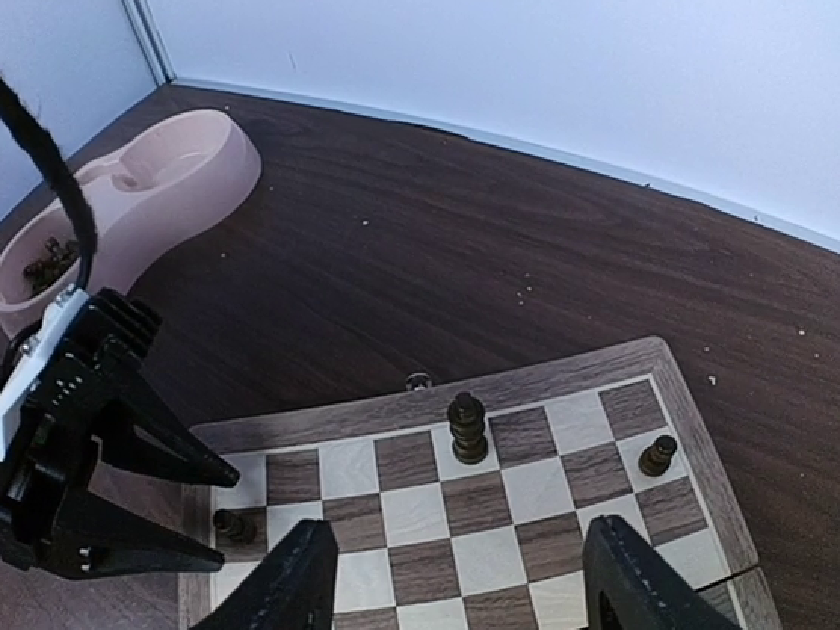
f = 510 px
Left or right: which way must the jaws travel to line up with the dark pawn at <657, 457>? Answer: Looks like right.
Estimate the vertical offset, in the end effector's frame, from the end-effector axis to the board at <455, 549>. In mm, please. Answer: The gripper should go 119 mm down.
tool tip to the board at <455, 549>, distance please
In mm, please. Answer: Distance is 146 mm.
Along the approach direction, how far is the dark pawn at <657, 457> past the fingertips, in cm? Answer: Looks like 10.1 cm.
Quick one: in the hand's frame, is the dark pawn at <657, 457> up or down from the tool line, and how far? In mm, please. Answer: The gripper should go 78 mm down.
